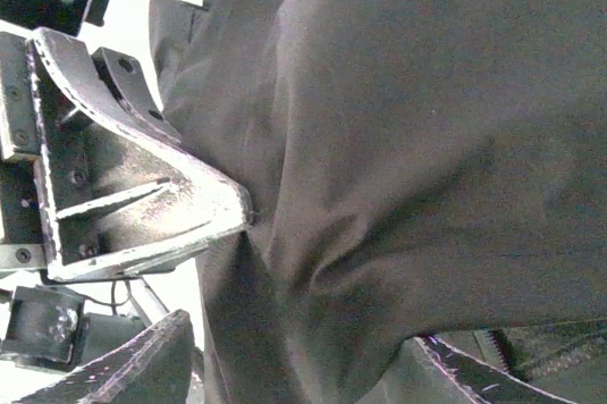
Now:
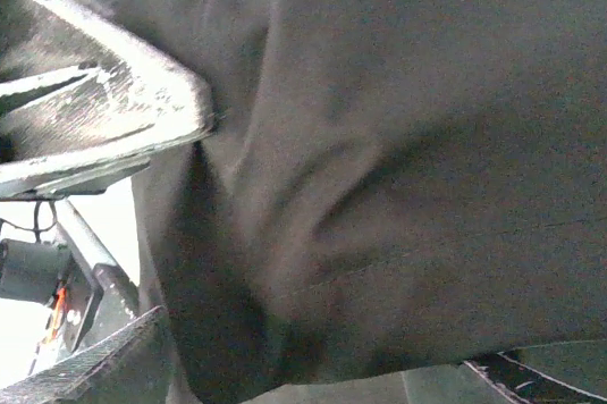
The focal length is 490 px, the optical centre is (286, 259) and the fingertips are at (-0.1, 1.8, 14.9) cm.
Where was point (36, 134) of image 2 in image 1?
[126, 231]
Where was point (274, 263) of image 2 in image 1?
[302, 319]
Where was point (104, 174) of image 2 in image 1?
[175, 257]
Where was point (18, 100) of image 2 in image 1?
[115, 207]
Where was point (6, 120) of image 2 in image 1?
[105, 222]
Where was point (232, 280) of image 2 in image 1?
[270, 335]
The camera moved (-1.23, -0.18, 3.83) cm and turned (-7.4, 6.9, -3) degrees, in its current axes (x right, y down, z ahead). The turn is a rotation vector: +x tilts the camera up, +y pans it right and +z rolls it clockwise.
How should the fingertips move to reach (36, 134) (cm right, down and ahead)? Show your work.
Same point in image 1: (126, 231)
Lens distortion: small
Without the rotation = (126, 231) rotated by (7.4, -6.9, 3) degrees = (58, 153)
Disparity in x = 58 − 36 = 22 px
Pixels from centre = 58 − 286 = -228 px
Depth = (focal length × move right − pixels from centre × move ahead) ÷ disparity = (490 × (-1.23) − (-228) × 3.83) ÷ 22 = (-602.7 − (-873.24)) ÷ 22 = 270.54 ÷ 22 = 12.3 cm
Right of the camera = (x − centre x) × depth ÷ focal length = (36 − 286) × 12.3 ÷ 490 = -6.3 cm
Down from the camera = (y − centre y) × depth ÷ focal length = (134 − 259) × 12.3 ÷ 490 = -3.1 cm
Offset = (right, down, depth) − fingertips = (-6.3, -3.1, 12.3) − (-0.1, 1.8, 14.9) = (-6.2, -4.9, -2.6) cm
Between the fingers? no
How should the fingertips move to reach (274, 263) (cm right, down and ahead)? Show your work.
Same point in image 1: (302, 319)
Lens distortion: small
Without the rotation = (302, 319) rotated by (7.4, -6.9, 3) degrees = (241, 255)
Disparity in x = 241 − 274 = -33 px
Pixels from centre = 241 − 286 = -45 px
Depth = (focal length × move right − pixels from centre × move ahead) ÷ disparity = (490 × (-1.23) − (-45) × 3.83) ÷ (-33) = (-602.7 − (-172.35)) ÷ (-33) = -430.35 ÷ (-33) = 13.0 cm
Right of the camera = (x − centre x) × depth ÷ focal length = (274 − 286) × 13.0 ÷ 490 = -0.3 cm
Down from the camera = (y − centre y) × depth ÷ focal length = (263 − 259) × 13.0 ÷ 490 = 0.1 cm
Offset = (right, down, depth) − fingertips = (-0.3, 0.1, 13.0) − (-0.1, 1.8, 14.9) = (-0.2, -1.7, -1.9) cm
Between the fingers? no
